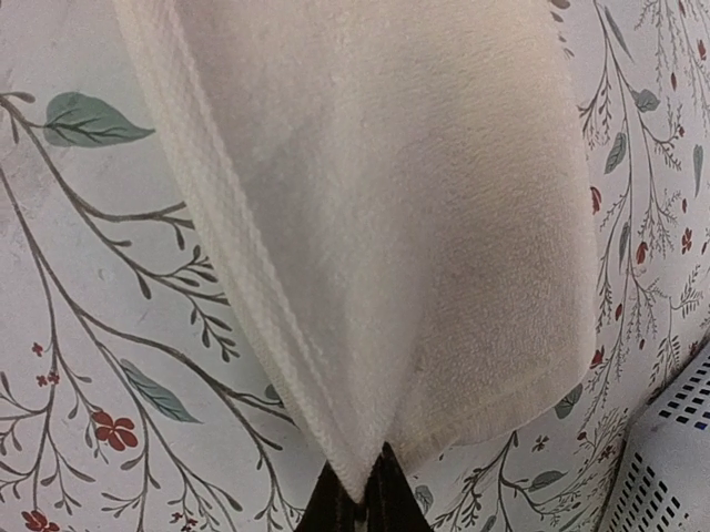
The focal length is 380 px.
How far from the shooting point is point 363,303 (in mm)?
99

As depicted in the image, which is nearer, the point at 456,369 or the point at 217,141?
the point at 217,141

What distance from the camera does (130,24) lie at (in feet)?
0.224

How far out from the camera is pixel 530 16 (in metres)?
0.099

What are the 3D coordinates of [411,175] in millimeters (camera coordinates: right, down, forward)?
(14, -23, 97)

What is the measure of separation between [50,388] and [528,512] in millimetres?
238

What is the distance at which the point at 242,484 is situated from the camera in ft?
0.358

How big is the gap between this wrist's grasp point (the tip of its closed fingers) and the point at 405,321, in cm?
4.0

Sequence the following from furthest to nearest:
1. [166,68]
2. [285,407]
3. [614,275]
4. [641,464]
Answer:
[641,464] → [614,275] → [285,407] → [166,68]

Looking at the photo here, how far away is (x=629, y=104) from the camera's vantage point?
126 mm

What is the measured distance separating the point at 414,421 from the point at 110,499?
0.112 metres

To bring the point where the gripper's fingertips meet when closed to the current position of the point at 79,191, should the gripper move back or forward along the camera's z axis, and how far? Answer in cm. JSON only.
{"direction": "back", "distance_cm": 1.7}

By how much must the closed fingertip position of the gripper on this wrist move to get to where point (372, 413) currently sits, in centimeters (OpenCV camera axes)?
(0.3, -0.9, 1.0)

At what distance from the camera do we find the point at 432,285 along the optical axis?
0.107 meters

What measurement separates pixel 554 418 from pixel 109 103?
20.7 centimetres

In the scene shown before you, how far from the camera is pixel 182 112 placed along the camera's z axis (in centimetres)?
7.5

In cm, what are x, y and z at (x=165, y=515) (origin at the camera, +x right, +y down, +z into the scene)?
(-6.9, 9.1, 10.3)

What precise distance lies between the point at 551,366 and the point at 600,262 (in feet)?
0.160

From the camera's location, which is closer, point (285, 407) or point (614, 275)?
point (285, 407)

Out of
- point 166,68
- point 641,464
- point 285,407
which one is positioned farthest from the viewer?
point 641,464

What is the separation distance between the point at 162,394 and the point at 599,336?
177 millimetres

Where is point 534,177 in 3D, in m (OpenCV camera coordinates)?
(0.057, -0.028, 0.111)

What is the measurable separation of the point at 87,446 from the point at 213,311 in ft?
0.217

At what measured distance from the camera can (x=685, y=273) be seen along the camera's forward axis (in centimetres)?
17.2

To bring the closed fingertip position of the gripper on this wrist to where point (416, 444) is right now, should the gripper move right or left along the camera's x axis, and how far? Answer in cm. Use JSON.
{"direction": "right", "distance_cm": 1.9}

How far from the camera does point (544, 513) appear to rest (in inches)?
7.13
